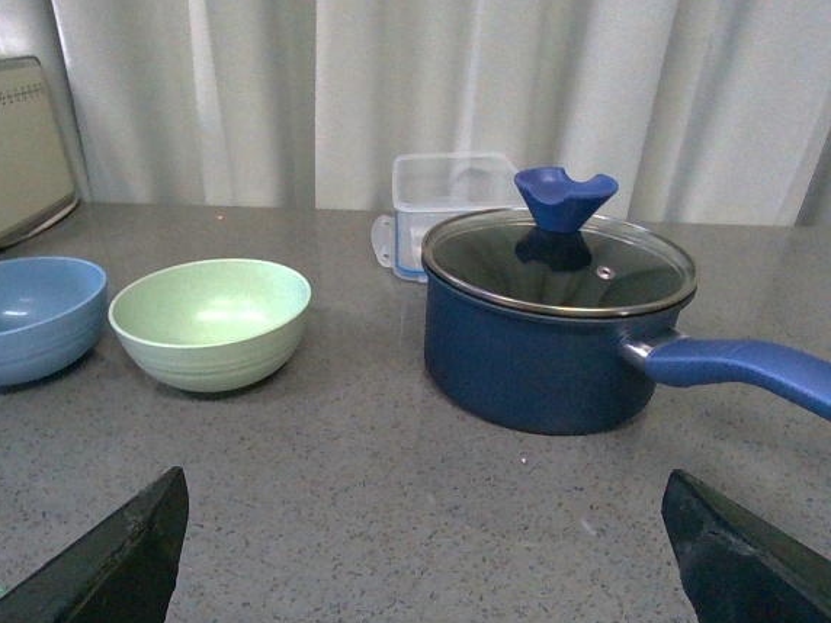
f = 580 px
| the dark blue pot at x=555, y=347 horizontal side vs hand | Right |
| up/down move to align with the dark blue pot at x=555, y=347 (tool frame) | Down by 0.08 m |
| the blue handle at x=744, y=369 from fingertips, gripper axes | Right by 0.16 m, then down by 0.06 m, then forward by 0.14 m |
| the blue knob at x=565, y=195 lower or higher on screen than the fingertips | Higher |
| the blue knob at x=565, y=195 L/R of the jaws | Right |
